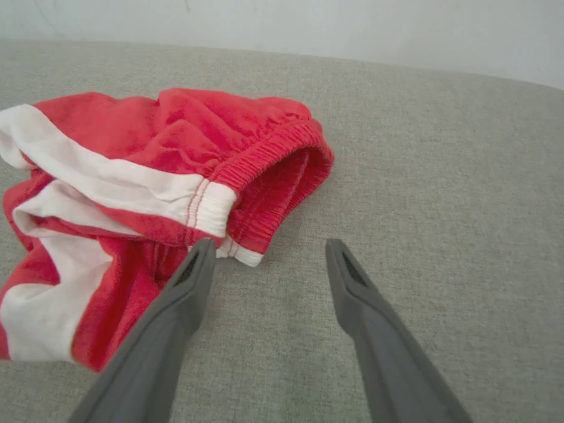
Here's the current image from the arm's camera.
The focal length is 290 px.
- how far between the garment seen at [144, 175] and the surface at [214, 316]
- 7.7 centimetres
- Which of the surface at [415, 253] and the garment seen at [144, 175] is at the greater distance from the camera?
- The surface at [415, 253]
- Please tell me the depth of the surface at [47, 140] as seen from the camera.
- 15.4 centimetres
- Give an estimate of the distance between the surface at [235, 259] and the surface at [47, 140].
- 12.2 centimetres
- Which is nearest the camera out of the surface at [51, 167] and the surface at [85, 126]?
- The surface at [51, 167]
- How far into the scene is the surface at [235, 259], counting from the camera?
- 16.5 centimetres
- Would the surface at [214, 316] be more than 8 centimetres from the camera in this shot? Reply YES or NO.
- YES
